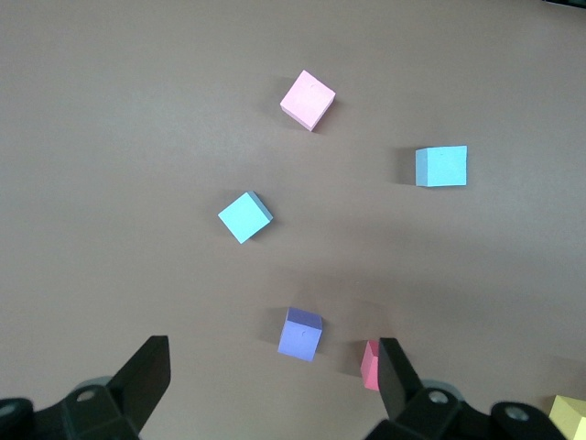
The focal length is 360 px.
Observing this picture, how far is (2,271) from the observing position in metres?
0.659

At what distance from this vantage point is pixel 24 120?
2.034ft

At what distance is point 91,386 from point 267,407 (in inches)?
25.12

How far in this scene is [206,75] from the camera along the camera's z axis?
1.960 ft

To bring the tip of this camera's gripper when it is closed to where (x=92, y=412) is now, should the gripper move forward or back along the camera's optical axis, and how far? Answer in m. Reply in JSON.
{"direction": "back", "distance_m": 0.068}

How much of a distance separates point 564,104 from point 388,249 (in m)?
0.372

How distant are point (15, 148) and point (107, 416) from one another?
2.373 feet

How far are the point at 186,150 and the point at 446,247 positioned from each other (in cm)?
48.4

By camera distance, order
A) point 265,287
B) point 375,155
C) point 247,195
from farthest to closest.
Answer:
point 265,287, point 375,155, point 247,195

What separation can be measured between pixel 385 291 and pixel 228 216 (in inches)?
12.02

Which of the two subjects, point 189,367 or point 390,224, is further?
point 189,367

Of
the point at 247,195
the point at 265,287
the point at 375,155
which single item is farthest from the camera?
the point at 265,287

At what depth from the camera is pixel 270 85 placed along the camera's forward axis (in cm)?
59.5

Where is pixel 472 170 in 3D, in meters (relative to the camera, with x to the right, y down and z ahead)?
(0.299, -0.090, 0.599)

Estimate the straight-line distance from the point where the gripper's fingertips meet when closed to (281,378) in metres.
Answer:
0.549

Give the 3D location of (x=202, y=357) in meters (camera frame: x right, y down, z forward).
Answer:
(-0.175, 0.252, 0.665)

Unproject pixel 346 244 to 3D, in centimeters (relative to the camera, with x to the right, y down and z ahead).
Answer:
(8.9, 3.6, 62.5)

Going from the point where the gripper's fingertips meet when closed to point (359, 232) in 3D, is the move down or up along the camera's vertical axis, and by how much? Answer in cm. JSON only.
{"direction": "up", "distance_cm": 4.8}

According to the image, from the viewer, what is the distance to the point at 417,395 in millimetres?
110

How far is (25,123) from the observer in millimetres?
620

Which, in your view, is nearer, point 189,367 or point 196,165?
point 196,165

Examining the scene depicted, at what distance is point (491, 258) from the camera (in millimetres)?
618

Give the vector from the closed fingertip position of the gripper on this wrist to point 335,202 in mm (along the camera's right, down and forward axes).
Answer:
(79, -100, 452)

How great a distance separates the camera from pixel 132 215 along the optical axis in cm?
63.4

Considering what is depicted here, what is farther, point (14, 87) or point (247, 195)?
point (14, 87)

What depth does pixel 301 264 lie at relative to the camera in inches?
24.93

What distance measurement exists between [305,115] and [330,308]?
13.23 inches
